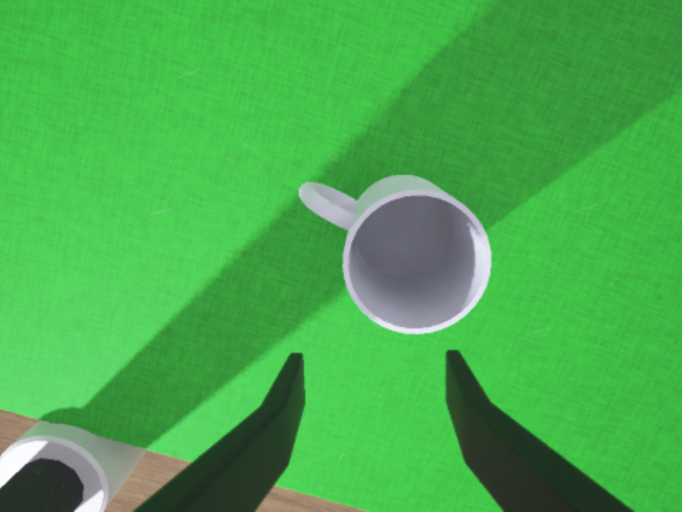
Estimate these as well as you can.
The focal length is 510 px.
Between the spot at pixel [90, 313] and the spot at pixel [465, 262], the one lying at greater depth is the spot at pixel [90, 313].
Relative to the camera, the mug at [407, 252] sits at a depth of 37.5 cm.
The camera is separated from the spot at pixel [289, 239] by 38.2 cm.
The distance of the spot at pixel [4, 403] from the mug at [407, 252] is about 34.3 cm.
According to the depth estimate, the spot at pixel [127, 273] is 39.4 cm from the camera.
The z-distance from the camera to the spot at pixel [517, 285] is 38.0 cm.
